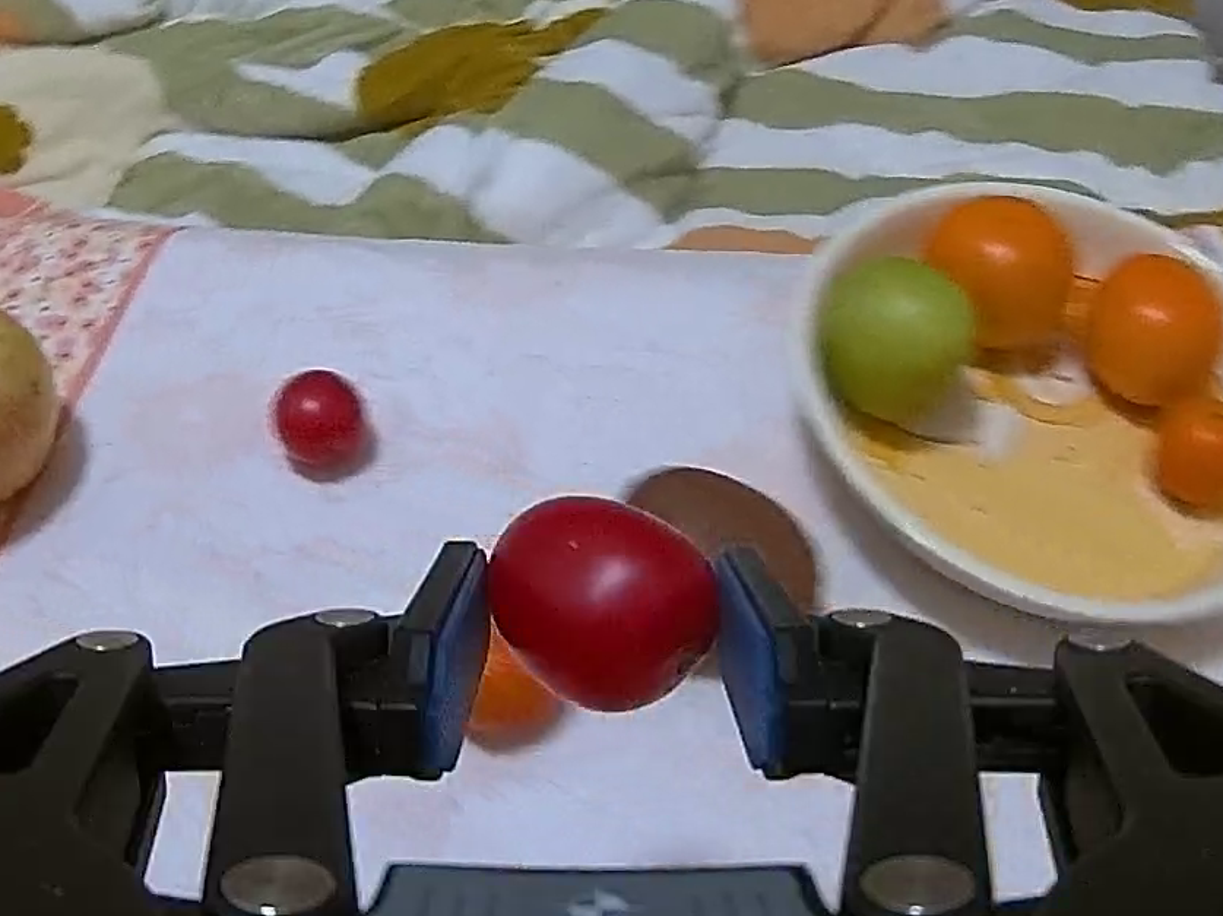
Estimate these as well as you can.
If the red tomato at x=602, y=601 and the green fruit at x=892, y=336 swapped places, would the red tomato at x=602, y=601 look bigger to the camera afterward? no
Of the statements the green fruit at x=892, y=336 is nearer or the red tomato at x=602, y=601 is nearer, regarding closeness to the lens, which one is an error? the green fruit is nearer
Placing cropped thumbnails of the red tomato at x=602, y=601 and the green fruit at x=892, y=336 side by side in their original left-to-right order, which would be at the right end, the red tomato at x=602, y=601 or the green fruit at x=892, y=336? the green fruit
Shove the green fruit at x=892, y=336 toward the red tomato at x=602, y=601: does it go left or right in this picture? left
